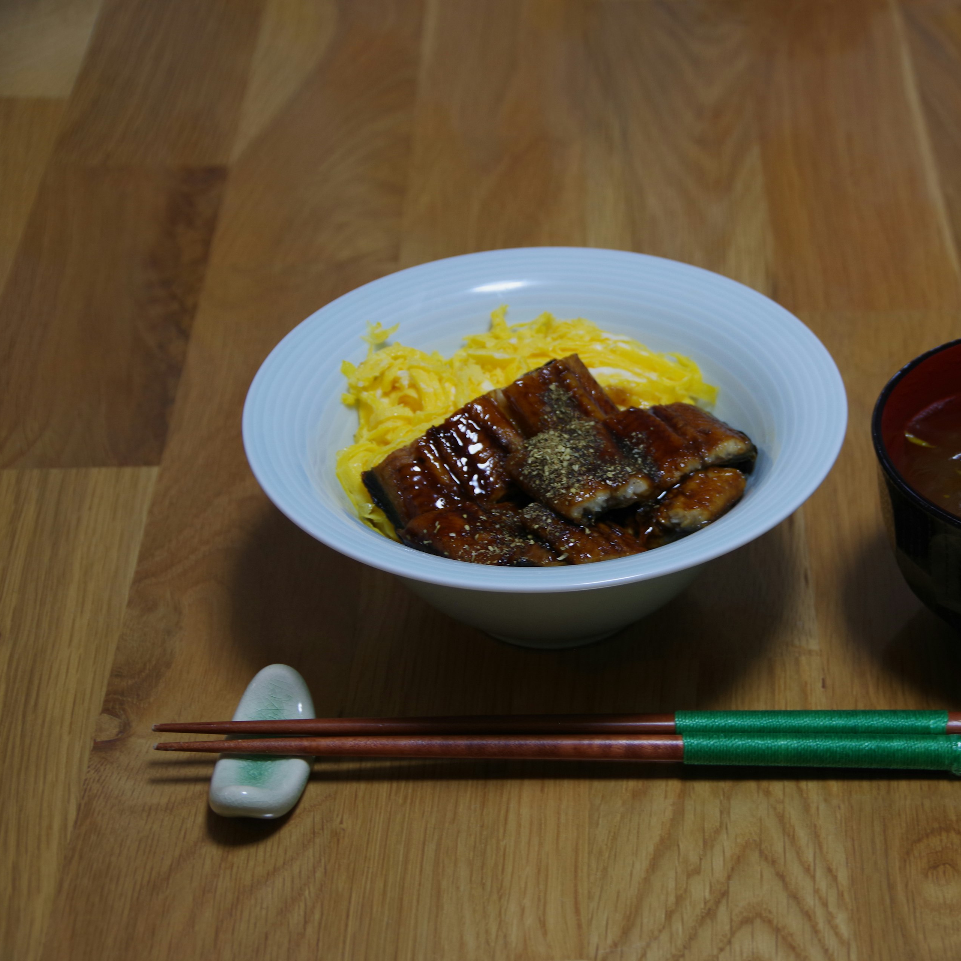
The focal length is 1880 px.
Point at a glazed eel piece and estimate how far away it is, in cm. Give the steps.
Pixel: (447, 464)
Opposite edges: (375, 502), (515, 428)
Span in the image = sqrt((515 - 375)^2 + (502 - 428)^2) = 158 px
True span ≈ 4.6 cm
Distance = focal length * true span / span in the image = 1880 * 4.6 / 158 = 54.7 cm
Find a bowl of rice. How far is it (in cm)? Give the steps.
Pixel: (502, 339)
Opposite edges: (243, 425), (844, 399)
Span in the image = sqrt((844 - 243)^2 + (425 - 399)^2) = 602 px
True span ≈ 18.0 cm
Distance = focal length * true span / span in the image = 1880 * 18.0 / 602 = 56.2 cm
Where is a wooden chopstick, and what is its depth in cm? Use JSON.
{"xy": [565, 747], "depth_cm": 51.3}
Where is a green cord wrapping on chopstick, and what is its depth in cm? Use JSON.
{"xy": [829, 751], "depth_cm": 51.3}
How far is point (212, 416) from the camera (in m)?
0.650
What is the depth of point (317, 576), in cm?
58.7
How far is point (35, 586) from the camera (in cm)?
58.0
